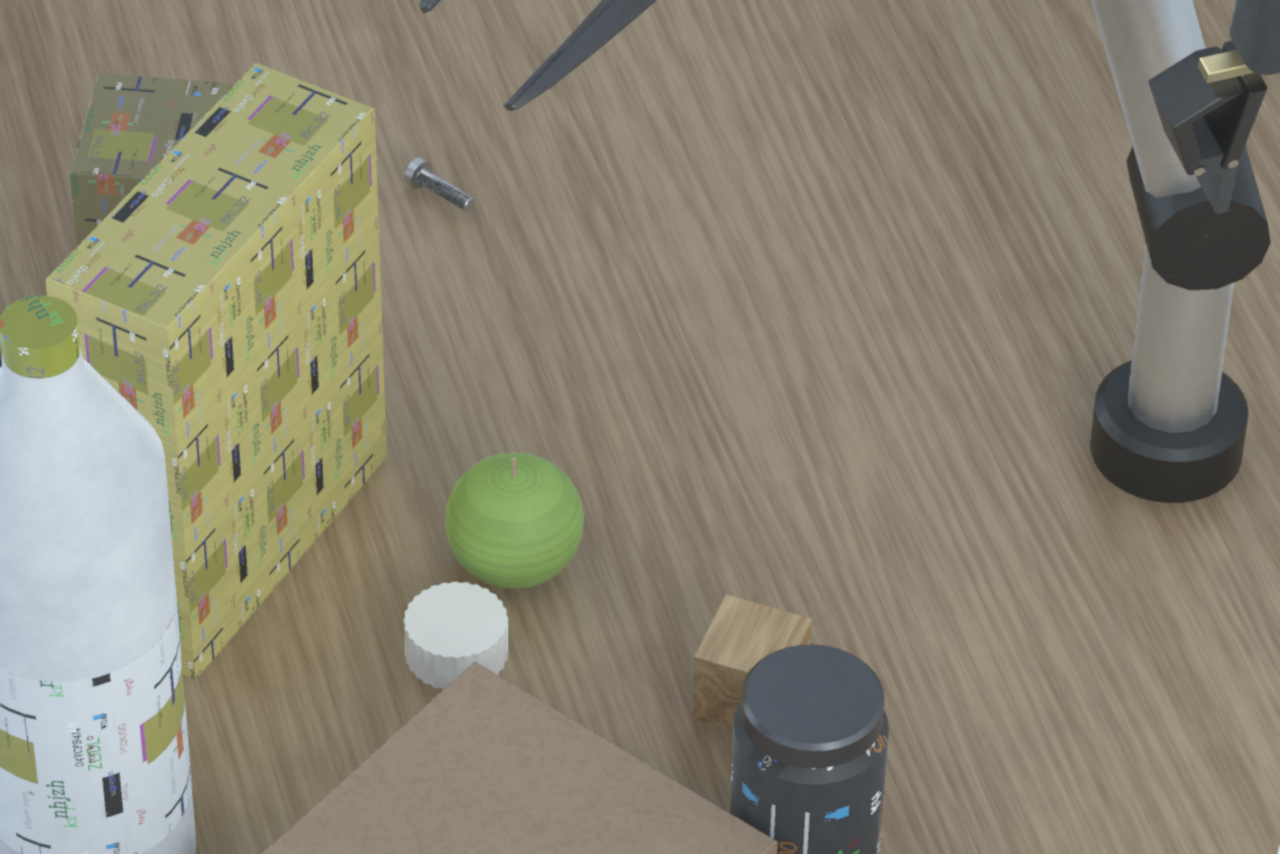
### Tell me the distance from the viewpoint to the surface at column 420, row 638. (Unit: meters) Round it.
It's about 2.1 m away.

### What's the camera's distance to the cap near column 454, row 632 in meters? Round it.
It's 2.1 m away.

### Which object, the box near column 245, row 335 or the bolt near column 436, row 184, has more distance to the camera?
The bolt is the farther one.

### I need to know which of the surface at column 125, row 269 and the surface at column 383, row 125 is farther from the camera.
The surface at column 383, row 125 is further away.

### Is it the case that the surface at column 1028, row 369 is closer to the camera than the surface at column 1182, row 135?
no

